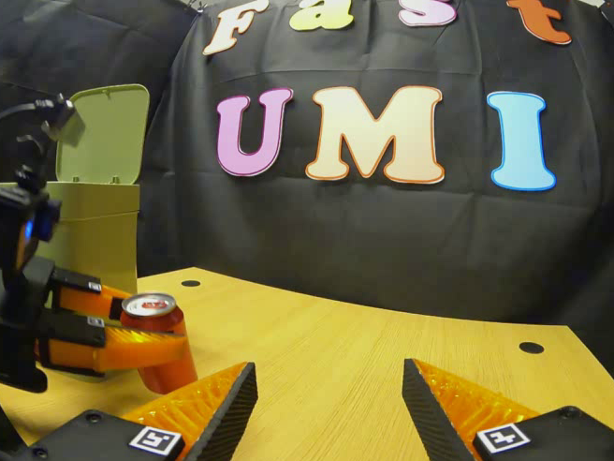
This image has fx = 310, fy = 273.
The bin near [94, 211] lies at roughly 11.6 inches from the camera.
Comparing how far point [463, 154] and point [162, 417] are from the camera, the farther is point [463, 154].
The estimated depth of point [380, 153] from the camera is 28.7 inches.
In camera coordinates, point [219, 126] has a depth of 38.1 inches.
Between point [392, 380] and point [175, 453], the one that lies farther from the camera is point [392, 380].
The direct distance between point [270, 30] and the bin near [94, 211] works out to 39.1 inches.
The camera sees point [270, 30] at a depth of 34.8 inches.
